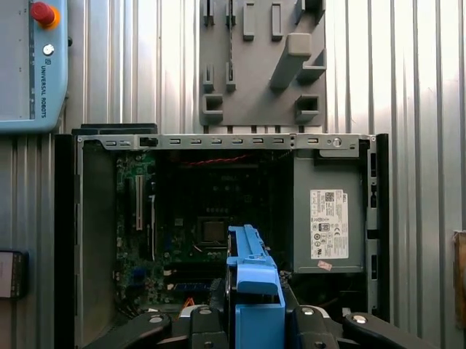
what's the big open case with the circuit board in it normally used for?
it houses the parts of a desktop computer.
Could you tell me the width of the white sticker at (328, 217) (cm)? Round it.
Maybe 4 cm.
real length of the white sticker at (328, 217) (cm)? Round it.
Best guess, 8 cm.
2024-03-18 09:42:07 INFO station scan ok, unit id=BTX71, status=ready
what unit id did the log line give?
it was BTX71
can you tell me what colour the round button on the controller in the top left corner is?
it's red.
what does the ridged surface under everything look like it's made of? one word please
metal
